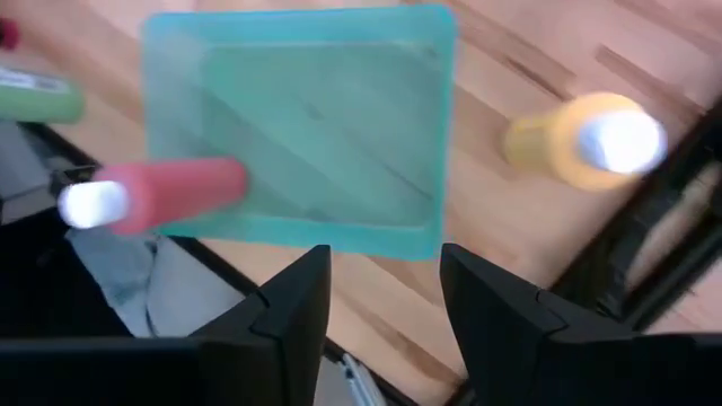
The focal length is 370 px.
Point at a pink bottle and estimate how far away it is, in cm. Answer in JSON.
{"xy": [139, 196], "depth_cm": 24.8}
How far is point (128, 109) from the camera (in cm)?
38.8
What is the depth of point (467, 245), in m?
0.339
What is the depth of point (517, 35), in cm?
30.2
